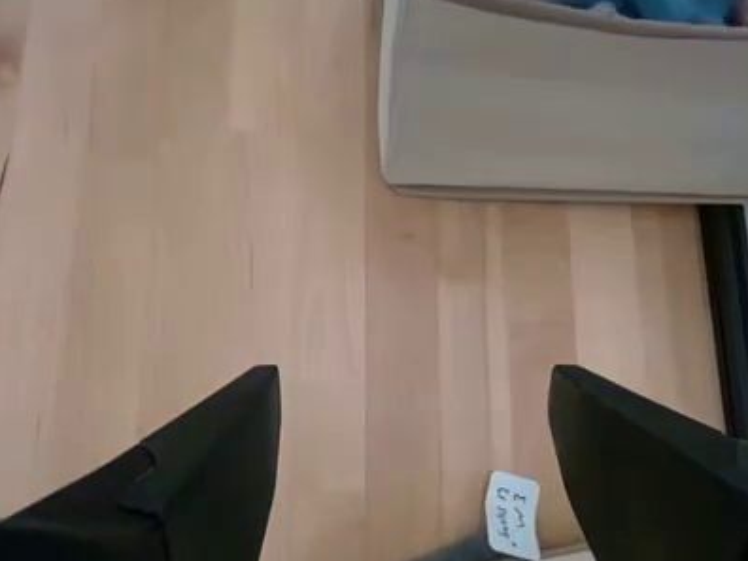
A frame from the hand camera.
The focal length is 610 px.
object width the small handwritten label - 3.3 cm
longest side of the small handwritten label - 4.9 cm
